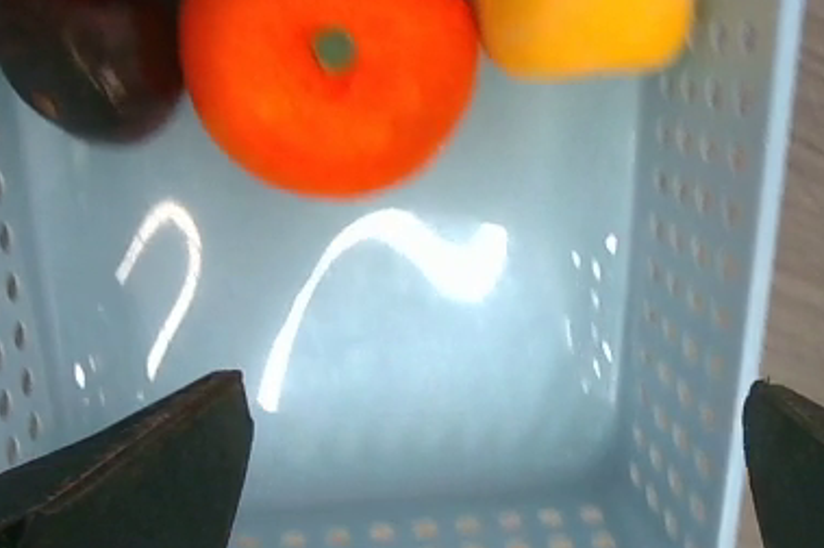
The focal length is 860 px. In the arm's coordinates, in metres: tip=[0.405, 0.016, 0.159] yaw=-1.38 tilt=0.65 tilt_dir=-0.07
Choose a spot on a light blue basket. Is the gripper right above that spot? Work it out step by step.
Light blue basket: pixel (498, 357)
Going straight down, the gripper lands at: (419, 241)
Error right in the picture ≈ 0.028 m
Error up in the picture ≈ -0.042 m
Picture right, in the arm's axes = (cos(yaw), sin(yaw)) = (cos(-1.38), sin(-1.38)) = (0.190, -0.982)
Picture up, in the arm's axes = (-sin(yaw), cos(yaw)) = (0.982, 0.190)
Move = error right * picture right + error up * picture up = 0.028 * (0.190, -0.982) + (-0.042) * (0.982, 0.190) = (-0.036, -0.035) m
Target = tip + move = (0.405, 0.016) + (-0.036, -0.035) = (0.369, -0.019) m
Length of the move = sqrt((-0.036)^2 + (-0.035)^2) = 0.050 m
Lined up (within 0.02 m)? 0.050 >= 0.02, so no
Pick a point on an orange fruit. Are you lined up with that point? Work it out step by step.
Orange fruit: pixel (325, 27)
Going straight down, the gripper lands at: (419, 241)
Error right in the picture ≈ -0.027 m
Error up in the picture ≈ 0.065 m
Picture right, in the arm's axes = (cos(yaw), sin(yaw)) = (cos(-1.38), sin(-1.38)) = (0.190, -0.982)
Picture up, in the arm's axes = (-sin(yaw), cos(yaw)) = (0.982, 0.190)
Move = error right * picture right + error up * picture up = -0.027 * (0.190, -0.982) + 0.065 * (0.982, 0.190) = (0.059, 0.039) m
Target = tip + move = (0.405, 0.016) + (0.059, 0.039) = (0.464, 0.055) m
Length of the move = sqrt(0.059^2 + 0.039^2) = 0.071 m
Lined up (within 0.02 m)? 0.071 >= 0.02, so no
